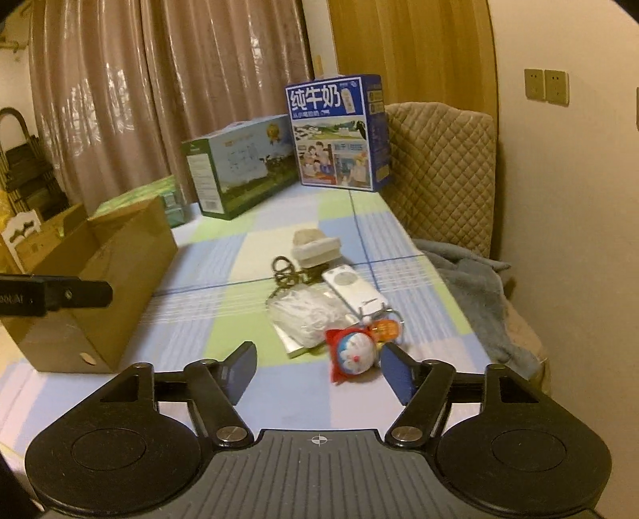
Q: Of the spot at pixel 548,277 and the spot at pixel 326,62, which lies nearer to the camera?
[A] the spot at pixel 326,62
[B] the spot at pixel 548,277
A: B
Q: The spot at pixel 548,277 and the spot at pixel 439,217: distance?
[A] 379 millimetres
[B] 1169 millimetres
[C] 666 millimetres
[D] 2053 millimetres
A: A
Q: Find the depth of the spot at pixel 296,319.
[A] 322 millimetres
[B] 158 millimetres
[C] 78 millimetres
A: A
Q: Say how far the spot at pixel 326,62 is from the spot at pixel 491,83.
[A] 281 millimetres
[B] 986 millimetres
[C] 1849 millimetres
[D] 526 millimetres
A: D
